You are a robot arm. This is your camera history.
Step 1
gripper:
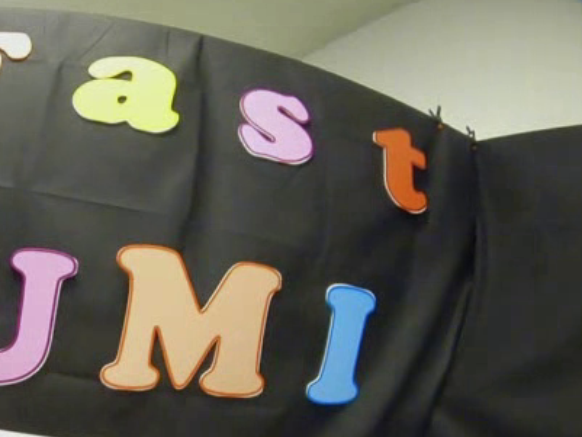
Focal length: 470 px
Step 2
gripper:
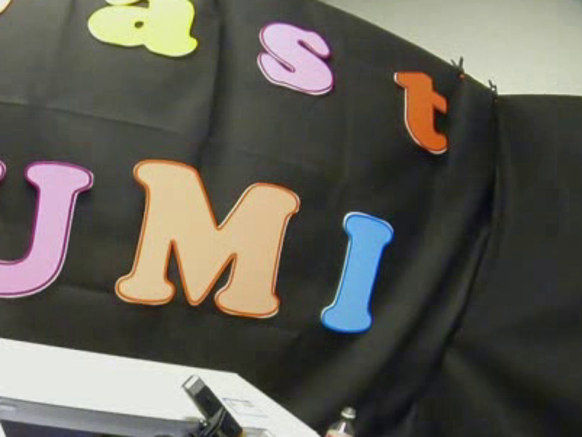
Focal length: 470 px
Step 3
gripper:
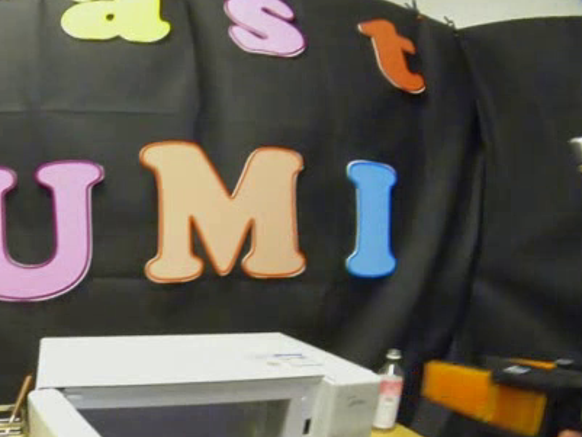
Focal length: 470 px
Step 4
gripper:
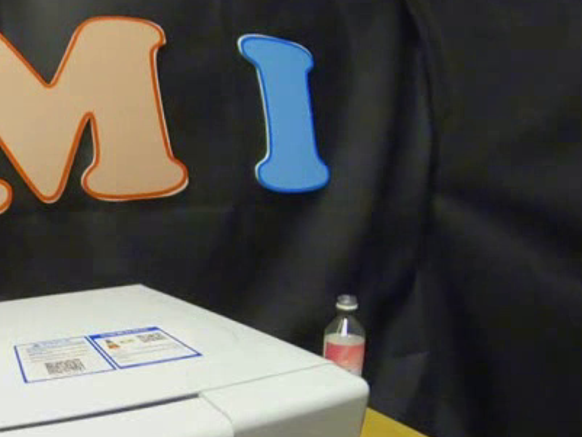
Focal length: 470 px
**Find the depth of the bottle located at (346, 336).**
0.575 m

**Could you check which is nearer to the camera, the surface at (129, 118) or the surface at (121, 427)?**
The surface at (121, 427)

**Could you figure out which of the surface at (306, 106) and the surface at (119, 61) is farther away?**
The surface at (306, 106)

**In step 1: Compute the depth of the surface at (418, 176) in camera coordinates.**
1.329 m

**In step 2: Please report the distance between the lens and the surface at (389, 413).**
1.020 m

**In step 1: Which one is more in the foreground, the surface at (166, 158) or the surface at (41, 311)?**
The surface at (41, 311)

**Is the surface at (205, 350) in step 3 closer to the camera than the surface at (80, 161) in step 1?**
Yes

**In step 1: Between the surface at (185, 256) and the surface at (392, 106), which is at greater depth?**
The surface at (392, 106)

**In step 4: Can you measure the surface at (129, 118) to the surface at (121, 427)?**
0.512 m

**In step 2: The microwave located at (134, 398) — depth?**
0.445 m

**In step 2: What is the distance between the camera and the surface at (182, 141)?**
0.897 m

